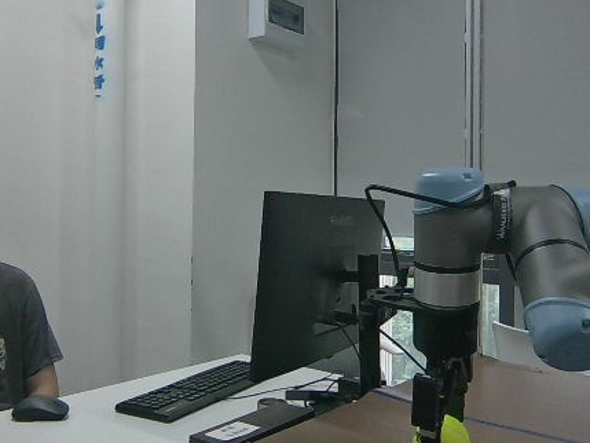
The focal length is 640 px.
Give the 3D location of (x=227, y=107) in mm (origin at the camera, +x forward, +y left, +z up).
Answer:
(2598, 275, 463)

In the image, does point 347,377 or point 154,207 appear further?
point 154,207

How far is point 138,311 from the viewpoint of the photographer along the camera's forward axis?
8.566 ft

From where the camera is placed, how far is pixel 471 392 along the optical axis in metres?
1.114

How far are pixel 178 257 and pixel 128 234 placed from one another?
1.006 ft

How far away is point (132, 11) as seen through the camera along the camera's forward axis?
2.633m

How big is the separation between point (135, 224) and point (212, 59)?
739 mm

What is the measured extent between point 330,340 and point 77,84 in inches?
73.69

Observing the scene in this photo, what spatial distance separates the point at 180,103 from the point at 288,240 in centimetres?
152.8

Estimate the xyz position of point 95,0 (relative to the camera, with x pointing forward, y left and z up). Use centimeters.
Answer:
(265.7, 83.4, 92.4)

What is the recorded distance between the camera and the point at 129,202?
2.643m

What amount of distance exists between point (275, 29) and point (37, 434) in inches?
81.92

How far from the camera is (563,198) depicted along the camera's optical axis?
27.68 inches

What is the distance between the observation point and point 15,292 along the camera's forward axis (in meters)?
1.553

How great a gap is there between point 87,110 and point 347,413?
207.9 cm

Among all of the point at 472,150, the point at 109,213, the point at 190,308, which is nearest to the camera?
the point at 472,150

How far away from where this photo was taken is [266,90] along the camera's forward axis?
109.62 inches

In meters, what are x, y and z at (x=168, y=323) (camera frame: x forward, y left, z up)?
(2.510, 0.497, -0.402)

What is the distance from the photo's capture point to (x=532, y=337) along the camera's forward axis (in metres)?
0.624

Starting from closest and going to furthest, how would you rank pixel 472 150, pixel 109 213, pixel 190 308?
pixel 472 150, pixel 190 308, pixel 109 213

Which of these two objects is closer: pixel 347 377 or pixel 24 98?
pixel 347 377

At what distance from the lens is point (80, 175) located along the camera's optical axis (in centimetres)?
265.8

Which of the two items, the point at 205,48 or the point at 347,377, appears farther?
the point at 205,48
